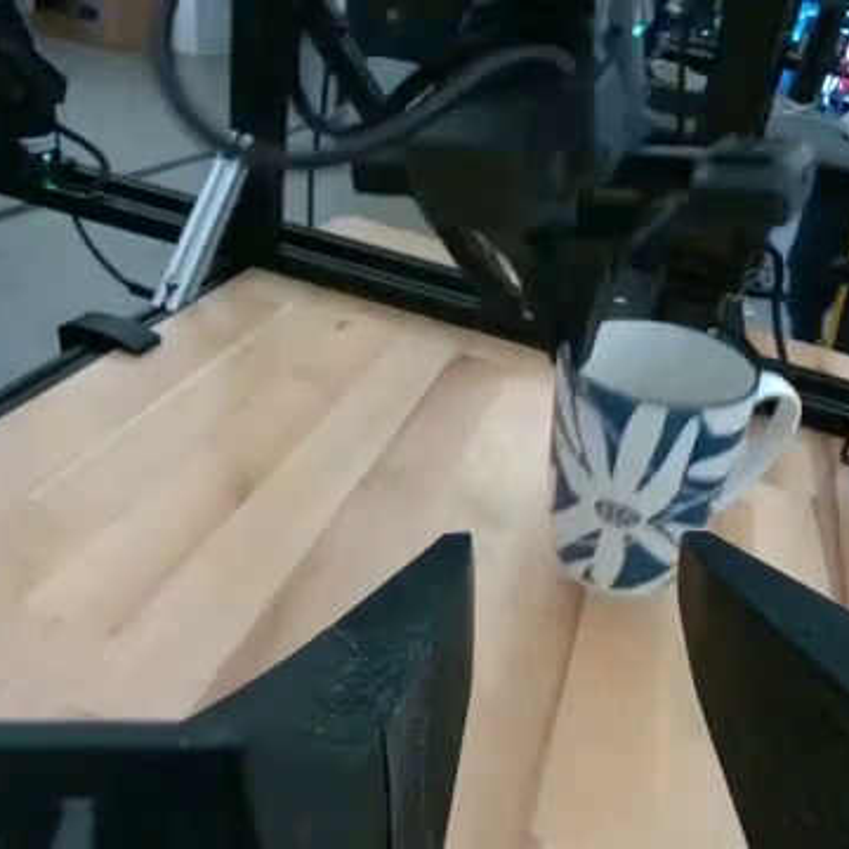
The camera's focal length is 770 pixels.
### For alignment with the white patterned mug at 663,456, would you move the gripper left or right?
I'd say right.

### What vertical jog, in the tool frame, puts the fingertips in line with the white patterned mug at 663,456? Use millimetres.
It's 66 millimetres down in the gripper's frame.

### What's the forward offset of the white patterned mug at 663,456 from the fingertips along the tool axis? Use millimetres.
I'd say 196 millimetres.

